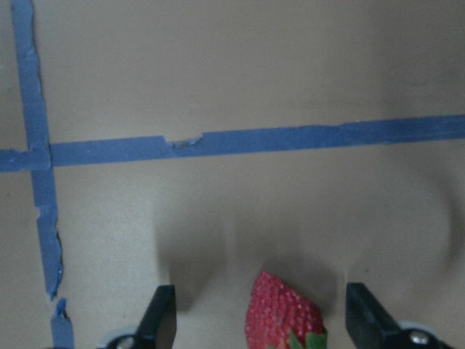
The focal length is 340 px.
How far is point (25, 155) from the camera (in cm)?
14.5
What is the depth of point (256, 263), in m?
0.149
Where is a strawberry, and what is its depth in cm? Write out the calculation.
Position in the image: (283, 320)
Edges: (248, 310), (319, 310)
Size in the image = 319 - 248 = 71 px
Physical size ≈ 2.8 cm
Depth = focal length × physical size / size in the image = 340 × 2.8 / 71 = 13.4 cm
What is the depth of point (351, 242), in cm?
14.7
